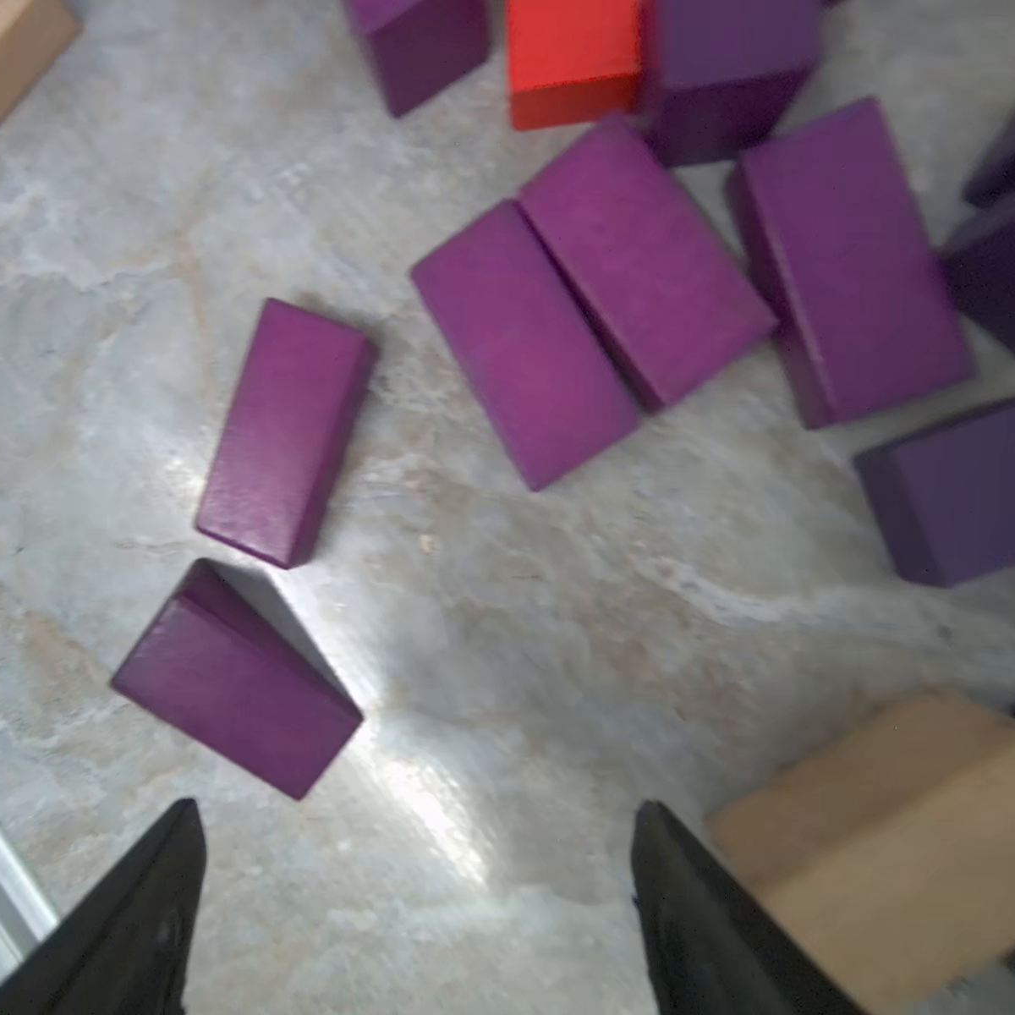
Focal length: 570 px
If the picture were mirrored vertically, on which side of the yellow block at 932,843 would the purple cube at 678,311 show up, right or left? Left
Measuring distance in pixels from the image's bottom edge, which of the yellow block at 932,843 or the purple cube at 678,311 is farther? The purple cube
If the photo is trimmed a little at a time from the top, which of the orange block at 571,40 or the yellow block at 932,843 gets cut off first? The orange block
If you rotated this photo by 180 degrees, would the orange block at 571,40 be the lower of the two, compared with the purple cube at 678,311? Yes
Suppose the yellow block at 932,843 gets nudged to the right in the picture; would it end up more centred? No
Pushed sideways the long way to the frame's border, which border does the purple cube at 678,311 hit, right or left? Left
